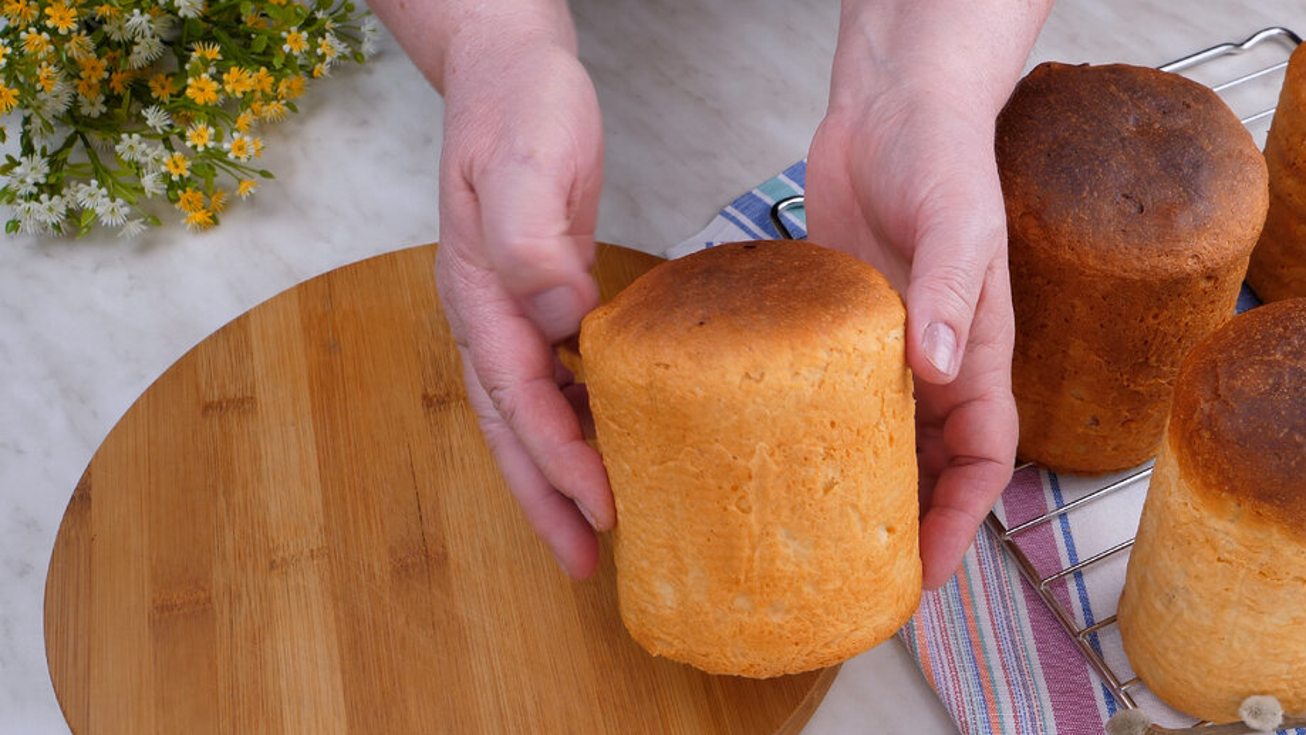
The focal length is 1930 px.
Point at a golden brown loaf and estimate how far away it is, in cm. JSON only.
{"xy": [758, 457], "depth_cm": 62.4}
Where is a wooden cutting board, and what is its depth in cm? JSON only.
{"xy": [365, 621], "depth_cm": 75.1}
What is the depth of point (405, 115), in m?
1.000
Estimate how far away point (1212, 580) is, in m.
0.696
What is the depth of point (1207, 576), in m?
0.696
